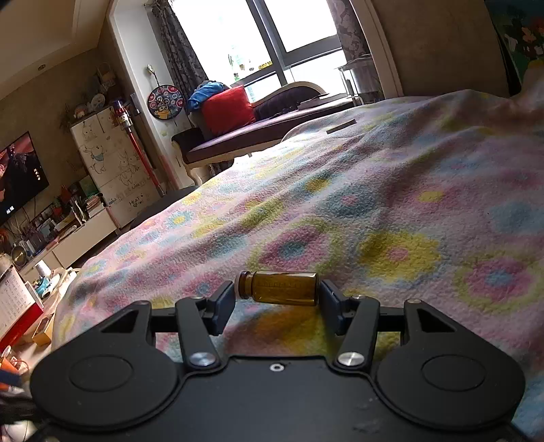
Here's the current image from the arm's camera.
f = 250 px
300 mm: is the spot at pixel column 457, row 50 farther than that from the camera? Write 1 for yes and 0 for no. 1
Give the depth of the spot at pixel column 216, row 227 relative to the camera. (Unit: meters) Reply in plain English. The spot at pixel column 216, row 227 appears at a camera distance of 0.318 m.
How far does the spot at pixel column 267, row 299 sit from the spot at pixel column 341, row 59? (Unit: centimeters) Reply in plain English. From the spot at pixel column 341, row 59 to the spot at pixel column 267, row 299 it is 193.8 cm.
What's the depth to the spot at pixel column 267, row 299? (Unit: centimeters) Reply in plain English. In camera coordinates, the spot at pixel column 267, row 299 has a depth of 12.9 cm.
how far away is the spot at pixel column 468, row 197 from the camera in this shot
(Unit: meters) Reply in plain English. From where the picture was taken, the spot at pixel column 468, row 197 is about 0.160 m away.
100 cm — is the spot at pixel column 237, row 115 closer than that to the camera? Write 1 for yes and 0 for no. 0
